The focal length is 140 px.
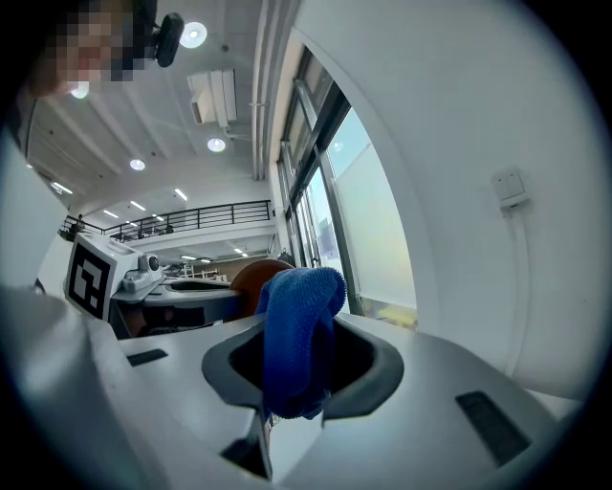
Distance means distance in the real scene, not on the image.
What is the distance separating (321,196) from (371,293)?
4.294ft

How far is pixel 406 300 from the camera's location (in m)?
0.85

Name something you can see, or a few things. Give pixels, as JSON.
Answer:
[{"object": "nubbly blue cloth", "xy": [300, 317]}]

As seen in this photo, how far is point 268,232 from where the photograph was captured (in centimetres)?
481.8

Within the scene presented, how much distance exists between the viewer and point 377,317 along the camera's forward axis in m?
1.17

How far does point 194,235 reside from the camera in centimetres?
404.5

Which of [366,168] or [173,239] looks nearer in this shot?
[366,168]

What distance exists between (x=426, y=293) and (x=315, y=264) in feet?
5.98

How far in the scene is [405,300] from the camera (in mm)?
855

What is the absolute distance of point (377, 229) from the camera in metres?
1.06

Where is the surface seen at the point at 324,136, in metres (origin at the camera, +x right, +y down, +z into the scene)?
(0.216, -1.225, 1.447)

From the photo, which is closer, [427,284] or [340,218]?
[427,284]

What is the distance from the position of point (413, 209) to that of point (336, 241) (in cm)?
120.7

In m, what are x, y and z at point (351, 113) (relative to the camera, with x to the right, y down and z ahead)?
(0.425, -1.205, 1.052)

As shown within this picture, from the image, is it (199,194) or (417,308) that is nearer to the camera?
(417,308)

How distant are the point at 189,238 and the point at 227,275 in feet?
9.06

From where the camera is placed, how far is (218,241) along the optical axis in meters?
4.50

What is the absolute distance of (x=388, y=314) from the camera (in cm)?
103.6
